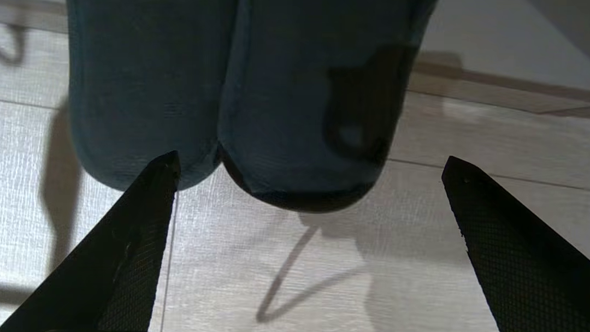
Input: depth of pixel <550, 164>
Report lengths in cm. A rough figure will do.
Output: About 25cm.
Input: I'm trying to tell which is farther from the camera, the slippers at <231, 83> or pixel <409, 122>.
Output: Pixel <409, 122>.
Input: I'm trying to tell which is farther from the camera, pixel <80, 112> or pixel <499, 139>.
Output: Pixel <499, 139>.
